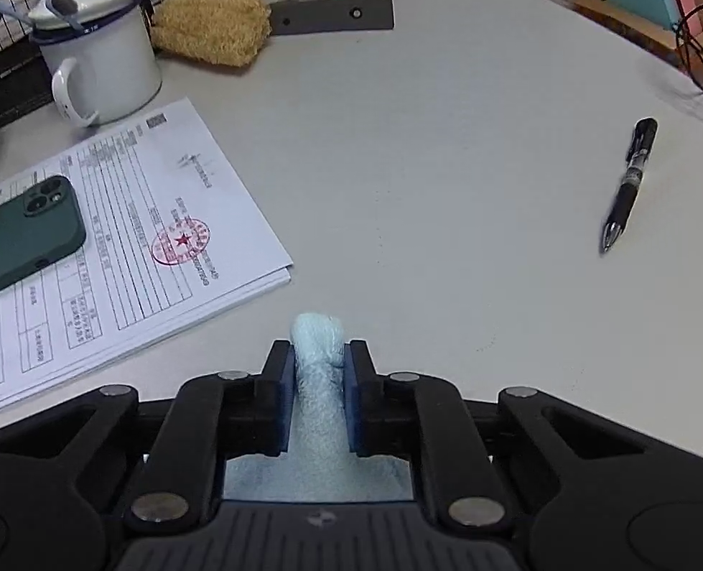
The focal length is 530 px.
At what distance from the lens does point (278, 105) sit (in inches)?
15.16

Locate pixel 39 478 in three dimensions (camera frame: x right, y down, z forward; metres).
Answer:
(-0.041, 0.027, 0.059)

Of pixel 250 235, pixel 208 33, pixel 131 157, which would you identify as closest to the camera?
pixel 250 235

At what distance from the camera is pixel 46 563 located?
4.5cm

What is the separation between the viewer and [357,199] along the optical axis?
12.36 inches

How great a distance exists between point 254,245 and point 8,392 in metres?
0.16

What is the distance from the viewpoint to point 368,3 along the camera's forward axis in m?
0.44

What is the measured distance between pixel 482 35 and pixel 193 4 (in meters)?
0.26

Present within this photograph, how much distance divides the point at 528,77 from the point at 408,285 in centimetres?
22.7

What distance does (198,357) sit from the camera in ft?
0.83

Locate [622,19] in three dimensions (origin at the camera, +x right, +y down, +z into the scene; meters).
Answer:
(0.737, -0.680, 1.170)

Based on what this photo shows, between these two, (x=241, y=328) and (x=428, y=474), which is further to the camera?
(x=241, y=328)

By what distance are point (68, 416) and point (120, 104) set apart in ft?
1.23

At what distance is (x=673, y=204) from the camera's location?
29.0 centimetres

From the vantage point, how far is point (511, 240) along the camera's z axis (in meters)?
0.28

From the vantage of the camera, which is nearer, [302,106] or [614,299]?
[614,299]

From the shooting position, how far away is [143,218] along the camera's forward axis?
1.039 ft

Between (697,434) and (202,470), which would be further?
(697,434)

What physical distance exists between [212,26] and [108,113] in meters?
0.11

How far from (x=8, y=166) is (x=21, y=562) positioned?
0.43 m

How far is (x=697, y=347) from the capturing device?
230 mm

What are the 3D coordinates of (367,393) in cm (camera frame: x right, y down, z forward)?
(0.3, 2.2, 10.8)

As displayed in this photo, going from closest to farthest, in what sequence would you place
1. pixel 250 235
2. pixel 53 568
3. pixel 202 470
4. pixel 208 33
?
pixel 53 568, pixel 202 470, pixel 250 235, pixel 208 33
